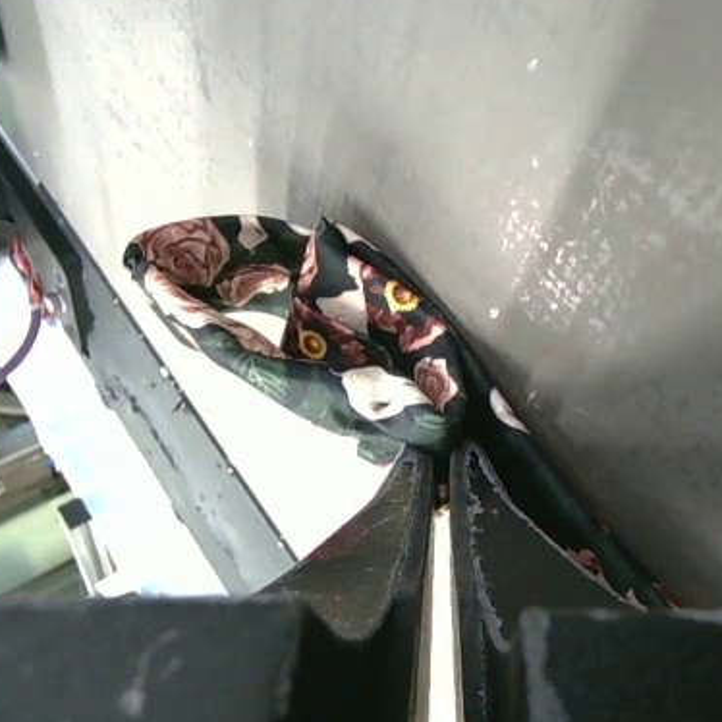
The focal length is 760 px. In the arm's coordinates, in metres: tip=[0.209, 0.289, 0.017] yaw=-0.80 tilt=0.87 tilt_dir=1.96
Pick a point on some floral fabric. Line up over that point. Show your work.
Floral fabric: pixel (369, 361)
Spot straight below the gripper: (473, 436)
Offset right in the picture ≈ -0.014 m
Offset up in the picture ≈ 0.017 m
Picture right, in the arm's axes = (cos(yaw), sin(yaw)) = (cos(-0.80), sin(-0.80)) = (0.697, -0.717)
Picture up, in the arm's axes = (-sin(yaw), cos(yaw)) = (0.717, 0.697)
Move = offset right · picture right + offset up · picture up = -0.014 · (0.697, -0.717) + 0.017 · (0.717, 0.697) = (0.002, 0.022) m
Goal = tip + move = (0.209, 0.289) + (0.002, 0.022) = (0.211, 0.311) m
Distance to move = √(0.002² + 0.022²) = 0.022 m
Lined up already (within 0.02 m)? 0.022 ≥ 0.02, so no
